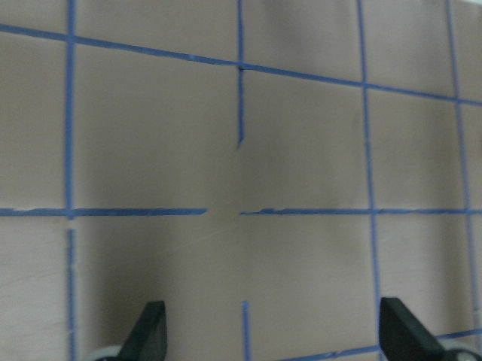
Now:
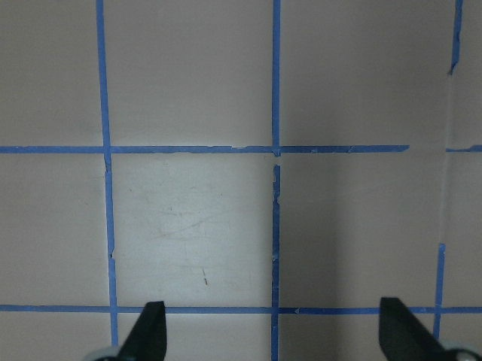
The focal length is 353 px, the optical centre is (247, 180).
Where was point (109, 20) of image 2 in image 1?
out of view
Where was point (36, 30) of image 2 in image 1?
out of view
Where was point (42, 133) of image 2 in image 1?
out of view
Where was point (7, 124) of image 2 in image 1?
out of view
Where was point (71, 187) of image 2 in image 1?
out of view
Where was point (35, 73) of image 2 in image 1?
out of view
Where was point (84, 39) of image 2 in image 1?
out of view
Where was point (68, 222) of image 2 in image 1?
out of view
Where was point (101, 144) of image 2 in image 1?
out of view
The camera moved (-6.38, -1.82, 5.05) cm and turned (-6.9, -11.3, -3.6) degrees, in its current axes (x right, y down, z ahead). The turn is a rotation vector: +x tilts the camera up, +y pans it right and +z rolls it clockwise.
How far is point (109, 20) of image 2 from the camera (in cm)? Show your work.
Match in image 1: out of view, so can't triangulate
Estimated depth ≈ 46.7 cm
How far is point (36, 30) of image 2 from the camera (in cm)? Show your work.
Match in image 1: out of view, so can't triangulate
Estimated depth ≈ 47.0 cm
